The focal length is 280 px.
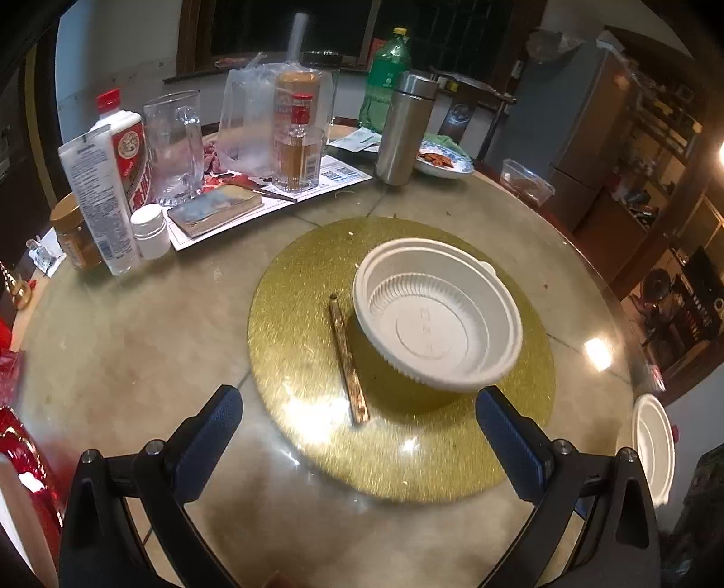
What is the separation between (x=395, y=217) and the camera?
398 millimetres

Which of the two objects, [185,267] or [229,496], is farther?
[185,267]

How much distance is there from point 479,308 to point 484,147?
1.193 m

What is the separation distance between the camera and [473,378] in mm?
169

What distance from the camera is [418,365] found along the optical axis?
0.169 metres

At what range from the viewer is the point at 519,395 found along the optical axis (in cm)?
23.2

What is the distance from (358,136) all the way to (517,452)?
58.7 cm

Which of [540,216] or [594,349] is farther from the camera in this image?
[540,216]

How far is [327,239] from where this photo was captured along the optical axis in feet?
1.012

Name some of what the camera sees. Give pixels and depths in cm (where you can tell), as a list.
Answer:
- glass mug [174,144]
- round gold mat [307,362]: 21.6 cm
- white plastic bowl [436,314]: 26.2 cm
- steel flask [405,129]: 35.5 cm
- book [217,210]: 27.8 cm
- brown stick [348,362]: 21.2 cm

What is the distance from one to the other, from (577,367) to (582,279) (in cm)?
25.8

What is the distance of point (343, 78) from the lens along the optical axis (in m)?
1.082

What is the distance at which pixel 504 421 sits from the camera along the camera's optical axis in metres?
0.083

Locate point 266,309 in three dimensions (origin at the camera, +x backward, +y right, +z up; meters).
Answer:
(-0.239, -0.083, -0.003)

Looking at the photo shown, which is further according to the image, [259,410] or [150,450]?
[259,410]

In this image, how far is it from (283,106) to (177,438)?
366 millimetres

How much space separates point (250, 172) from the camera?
1.180ft

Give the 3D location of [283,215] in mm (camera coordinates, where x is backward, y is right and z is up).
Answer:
(-355, -103, 122)
